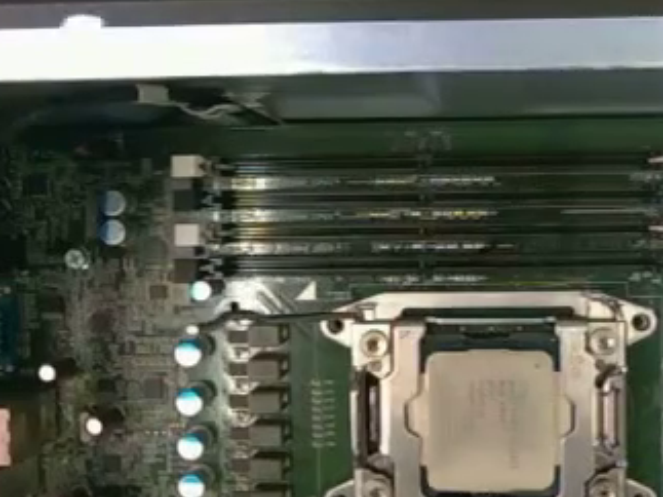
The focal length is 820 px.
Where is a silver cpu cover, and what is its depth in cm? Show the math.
Location: (485, 393)
Opposite edges: (352, 413), (625, 413)
Size in pixels = 625 - 352 = 273 px
Physical size ≈ 8.3 cm
Distance from the camera = focal length × physical size / size in pixels = 820 × 8.3 / 273 = 24.9 cm
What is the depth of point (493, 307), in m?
0.25
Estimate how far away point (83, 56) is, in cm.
10.5
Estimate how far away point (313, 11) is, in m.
0.10
